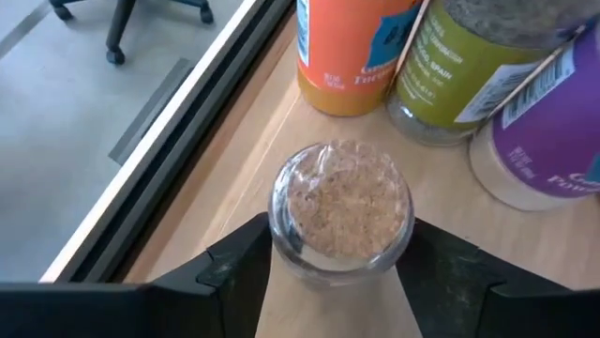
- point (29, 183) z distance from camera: 102.8 cm.
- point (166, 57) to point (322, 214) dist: 136.0 cm.
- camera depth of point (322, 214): 7.3 cm.
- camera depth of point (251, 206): 14.1 cm.
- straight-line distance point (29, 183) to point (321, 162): 133.6 cm.
